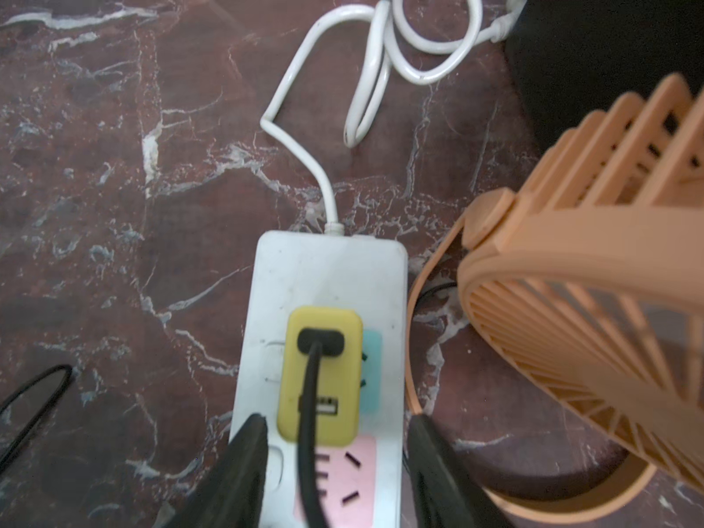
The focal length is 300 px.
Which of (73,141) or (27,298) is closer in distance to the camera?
(27,298)

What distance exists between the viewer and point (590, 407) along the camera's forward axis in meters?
0.130

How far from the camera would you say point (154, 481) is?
0.153 meters

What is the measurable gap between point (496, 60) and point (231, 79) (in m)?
0.191

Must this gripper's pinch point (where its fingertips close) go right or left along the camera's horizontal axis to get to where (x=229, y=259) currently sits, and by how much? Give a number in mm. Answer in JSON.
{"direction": "left", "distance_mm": 72}

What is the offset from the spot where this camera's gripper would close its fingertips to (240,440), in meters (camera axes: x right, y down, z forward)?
(-0.026, -0.005, -0.016)

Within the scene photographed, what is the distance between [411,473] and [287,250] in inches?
4.01

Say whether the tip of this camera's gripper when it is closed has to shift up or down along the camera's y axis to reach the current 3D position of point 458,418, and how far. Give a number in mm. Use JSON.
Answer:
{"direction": "down", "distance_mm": 28}

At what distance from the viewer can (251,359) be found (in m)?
0.139

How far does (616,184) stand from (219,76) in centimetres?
23.6

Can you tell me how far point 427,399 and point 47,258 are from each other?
24.5cm

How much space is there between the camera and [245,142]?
198 millimetres

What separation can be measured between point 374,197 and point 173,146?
141mm

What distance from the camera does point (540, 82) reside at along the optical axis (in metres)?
0.185

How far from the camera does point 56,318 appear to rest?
0.169 metres

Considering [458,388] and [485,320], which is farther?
[458,388]

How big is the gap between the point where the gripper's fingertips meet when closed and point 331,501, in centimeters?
5.5

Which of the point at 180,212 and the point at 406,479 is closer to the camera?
the point at 406,479

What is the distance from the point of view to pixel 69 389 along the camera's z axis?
0.161m

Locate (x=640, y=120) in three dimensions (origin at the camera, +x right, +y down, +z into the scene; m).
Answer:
(0.073, -0.034, 0.079)

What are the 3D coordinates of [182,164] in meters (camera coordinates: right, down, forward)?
(-0.115, -0.062, 0.193)

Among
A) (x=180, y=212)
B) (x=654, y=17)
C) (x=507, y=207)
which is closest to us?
(x=507, y=207)

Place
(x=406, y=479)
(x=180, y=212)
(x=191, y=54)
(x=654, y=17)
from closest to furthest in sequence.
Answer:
(x=654, y=17), (x=406, y=479), (x=180, y=212), (x=191, y=54)

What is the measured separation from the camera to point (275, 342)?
0.141 metres

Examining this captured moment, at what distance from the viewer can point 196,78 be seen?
0.208 meters

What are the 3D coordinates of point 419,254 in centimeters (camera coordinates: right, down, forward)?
(4.1, -0.6, 18.4)

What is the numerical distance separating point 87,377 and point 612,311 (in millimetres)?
236
